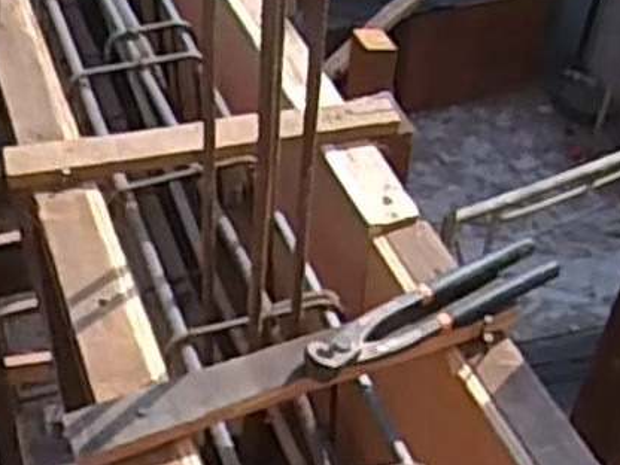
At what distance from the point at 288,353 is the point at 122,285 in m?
0.159

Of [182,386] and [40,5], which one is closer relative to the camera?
[182,386]

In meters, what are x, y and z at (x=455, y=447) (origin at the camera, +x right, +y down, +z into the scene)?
(0.106, 0.158, 0.739)

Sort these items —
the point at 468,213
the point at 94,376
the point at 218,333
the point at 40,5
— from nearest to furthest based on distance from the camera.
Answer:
the point at 94,376, the point at 218,333, the point at 40,5, the point at 468,213

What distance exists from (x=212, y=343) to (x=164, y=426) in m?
0.146

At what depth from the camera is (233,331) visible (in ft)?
2.628

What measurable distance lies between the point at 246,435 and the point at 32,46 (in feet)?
1.435

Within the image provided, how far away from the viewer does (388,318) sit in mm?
719

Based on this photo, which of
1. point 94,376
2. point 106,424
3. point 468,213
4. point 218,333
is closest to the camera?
point 106,424

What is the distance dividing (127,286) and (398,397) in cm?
22.6

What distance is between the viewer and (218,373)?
69.2 cm

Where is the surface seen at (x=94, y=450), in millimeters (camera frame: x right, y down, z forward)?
(-136, 138, 644)

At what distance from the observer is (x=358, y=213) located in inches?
33.71

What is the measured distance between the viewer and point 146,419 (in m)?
0.658

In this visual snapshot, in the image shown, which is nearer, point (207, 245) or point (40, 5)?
point (207, 245)

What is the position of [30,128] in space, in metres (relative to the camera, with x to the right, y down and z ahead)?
(-0.245, -0.091, 0.899)

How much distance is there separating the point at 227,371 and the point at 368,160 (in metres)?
0.273

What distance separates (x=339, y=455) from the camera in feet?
3.164

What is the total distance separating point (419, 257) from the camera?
2.676ft

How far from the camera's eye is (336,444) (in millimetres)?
968

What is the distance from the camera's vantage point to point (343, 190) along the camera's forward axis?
875 mm

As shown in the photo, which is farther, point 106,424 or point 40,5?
point 40,5

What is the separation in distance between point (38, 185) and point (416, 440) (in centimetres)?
37.1
